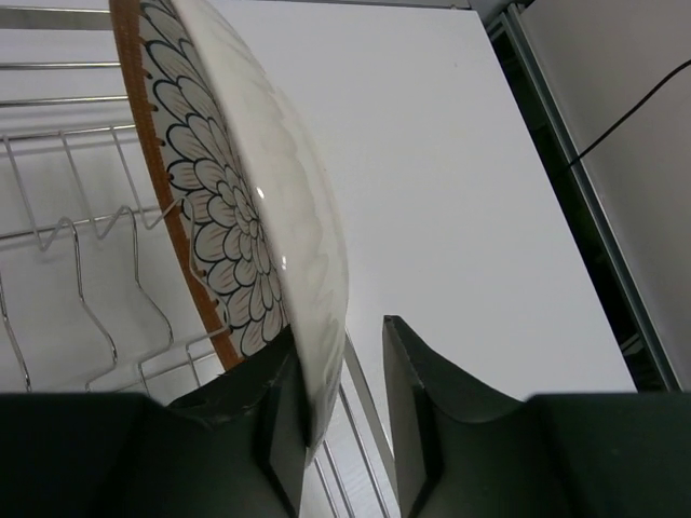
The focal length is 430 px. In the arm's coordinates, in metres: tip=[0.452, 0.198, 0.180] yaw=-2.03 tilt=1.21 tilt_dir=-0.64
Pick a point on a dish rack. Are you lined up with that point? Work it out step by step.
Dish rack: at (99, 313)
Spot straight below the gripper: (238, 367)
Error right in the image ≈ -0.095 m
Error up in the image ≈ 0.031 m
Image right, in the arm's axes = (cos(yaw), sin(yaw)) = (cos(-2.03), sin(-2.03)) = (-0.443, -0.896)
Image up, in the arm's axes = (-sin(yaw), cos(yaw)) = (0.896, -0.443)
Move = error right × image right + error up × image up = -0.095 × (-0.443, -0.896) + 0.031 × (0.896, -0.443) = (0.070, 0.071) m
Goal = tip + move = (0.452, 0.198) + (0.070, 0.071) = (0.522, 0.269) m
Length of the move = √(0.070² + 0.071²) = 0.100 m
Lined up (within 0.02 m)? 0.100 ≥ 0.02, so no
